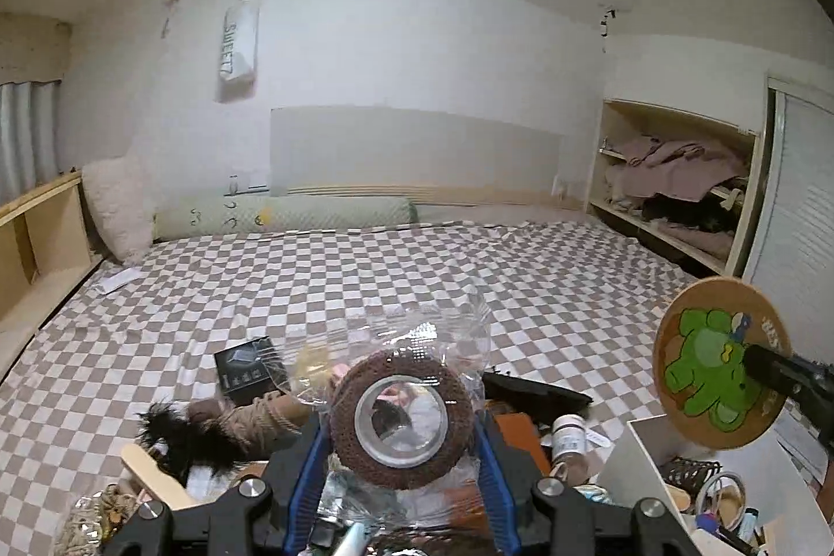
> Set the gripper width for the tape roll at [360, 448]: how wide is it?
A) 2 inches
B) 1 inch
A)
> Camera-to-tape roll at [360, 448] range?
A) 4 inches
B) 20 inches
C) 7 inches
D) 12 inches
A)
> Estimate the camera's range to the pillow at [113, 184].
A) 28 inches
B) 4 inches
C) 8 inches
D) 15 inches
A)
